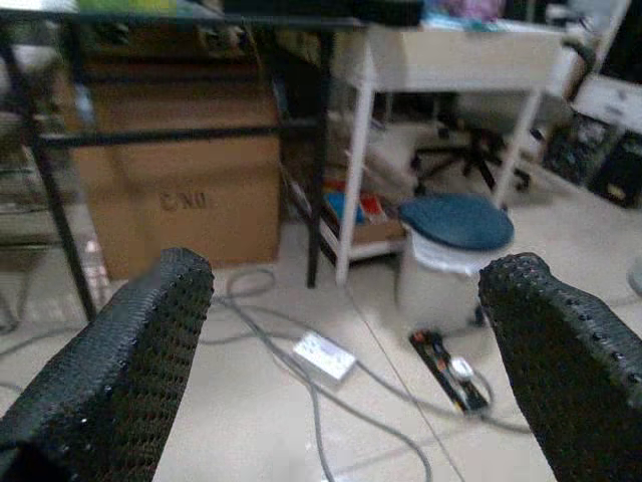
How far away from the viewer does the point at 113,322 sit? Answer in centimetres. 6.6 cm
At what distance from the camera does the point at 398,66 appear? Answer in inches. 35.1 in
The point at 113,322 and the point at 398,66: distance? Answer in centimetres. 93.4 cm
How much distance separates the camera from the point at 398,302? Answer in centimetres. 109.6 cm
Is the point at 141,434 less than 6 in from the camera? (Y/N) Y
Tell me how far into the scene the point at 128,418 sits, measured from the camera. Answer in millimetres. 62 mm
